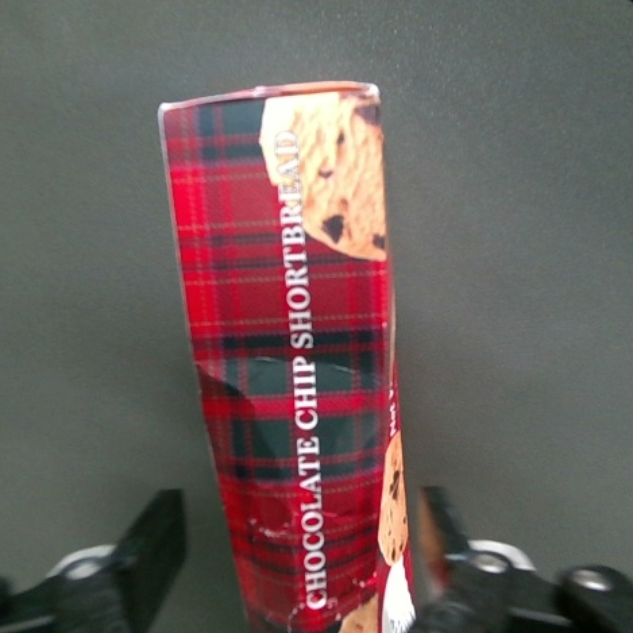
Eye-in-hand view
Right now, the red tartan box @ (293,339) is 71mm from the gripper tips.
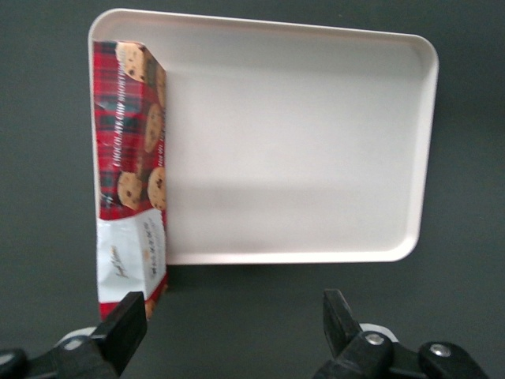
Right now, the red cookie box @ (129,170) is 136mm from the gripper tips.
